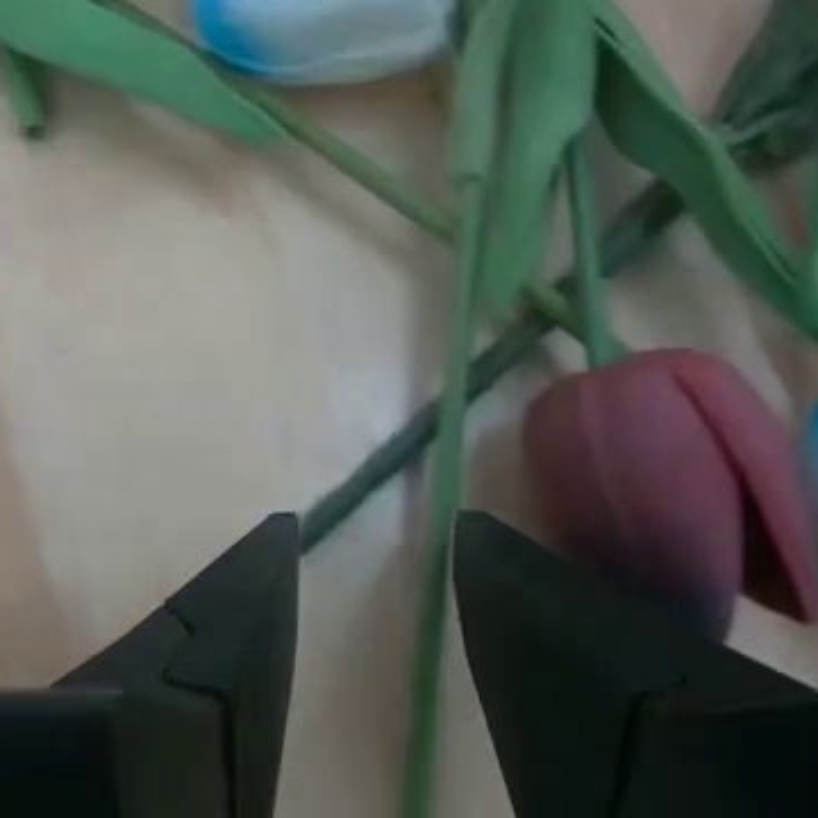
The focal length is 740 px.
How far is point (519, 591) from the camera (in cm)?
8.0
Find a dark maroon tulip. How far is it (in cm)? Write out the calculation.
Location: (660, 446)
Endpoints: (557, 534), (797, 466)
Size in pixels = √((797 - 557)² + (534 - 466)²) = 249 px
Real size ≈ 3.5 cm
Depth = focal length × real size / size in pixels = 740 × 3.5 / 249 = 10.4 cm
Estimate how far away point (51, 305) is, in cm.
12.6
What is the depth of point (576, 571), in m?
0.084
